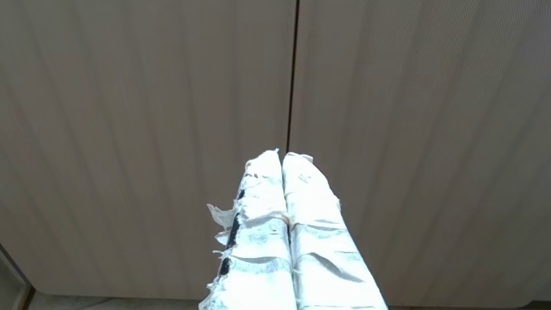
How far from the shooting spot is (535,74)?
418 millimetres

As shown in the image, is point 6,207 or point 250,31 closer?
point 250,31

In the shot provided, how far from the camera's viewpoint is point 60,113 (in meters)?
0.44

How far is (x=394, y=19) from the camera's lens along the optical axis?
379 millimetres

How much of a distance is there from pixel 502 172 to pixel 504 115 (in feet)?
0.28

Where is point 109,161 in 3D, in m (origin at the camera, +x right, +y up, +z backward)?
(-0.187, -0.007, -0.492)

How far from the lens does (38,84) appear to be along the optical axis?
417mm

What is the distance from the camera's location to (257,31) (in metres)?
0.38

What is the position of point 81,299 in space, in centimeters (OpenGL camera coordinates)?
(-35.4, -26.2, -76.9)

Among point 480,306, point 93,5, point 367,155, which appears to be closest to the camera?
point 93,5

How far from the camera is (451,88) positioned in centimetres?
42.9

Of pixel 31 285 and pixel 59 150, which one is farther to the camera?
pixel 31 285

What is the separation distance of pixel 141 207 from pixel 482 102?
0.40 metres

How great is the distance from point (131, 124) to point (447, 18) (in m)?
0.30

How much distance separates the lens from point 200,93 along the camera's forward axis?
16.83 inches

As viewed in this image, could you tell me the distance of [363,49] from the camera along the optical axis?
0.40 metres

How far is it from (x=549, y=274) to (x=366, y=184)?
0.36m

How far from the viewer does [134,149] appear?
0.48m

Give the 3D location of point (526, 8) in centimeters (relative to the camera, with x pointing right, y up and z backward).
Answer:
(19.5, 11.4, -37.3)

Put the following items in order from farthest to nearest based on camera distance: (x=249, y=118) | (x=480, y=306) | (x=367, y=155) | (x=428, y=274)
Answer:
(x=480, y=306), (x=428, y=274), (x=367, y=155), (x=249, y=118)

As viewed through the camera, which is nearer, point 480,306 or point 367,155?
point 367,155

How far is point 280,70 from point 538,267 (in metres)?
0.50

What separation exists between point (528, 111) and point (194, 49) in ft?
1.05
